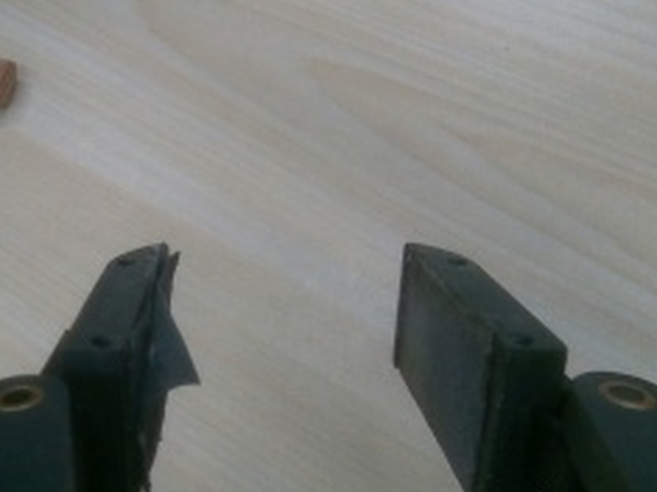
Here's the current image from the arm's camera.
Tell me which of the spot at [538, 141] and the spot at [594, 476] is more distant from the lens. It would be the spot at [538, 141].
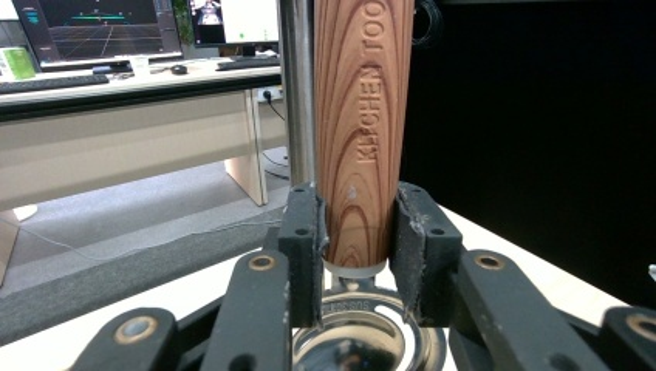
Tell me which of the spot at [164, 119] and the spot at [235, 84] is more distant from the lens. It would be the spot at [164, 119].
